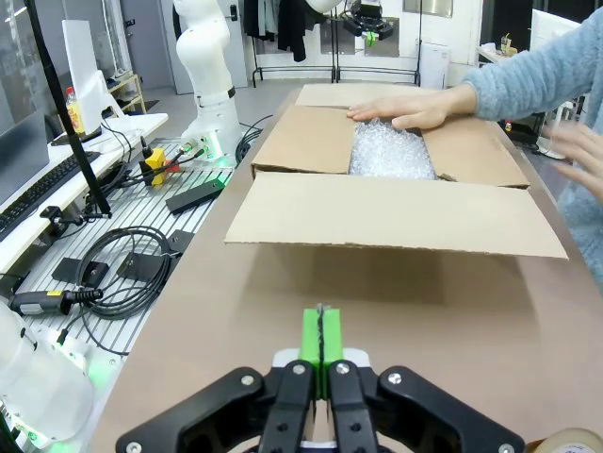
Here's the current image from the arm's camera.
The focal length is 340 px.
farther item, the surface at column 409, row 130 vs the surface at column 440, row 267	The surface at column 409, row 130.
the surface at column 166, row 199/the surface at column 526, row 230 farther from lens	The surface at column 166, row 199.
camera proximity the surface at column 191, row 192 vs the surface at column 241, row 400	The surface at column 241, row 400.
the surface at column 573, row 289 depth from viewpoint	0.305 m.
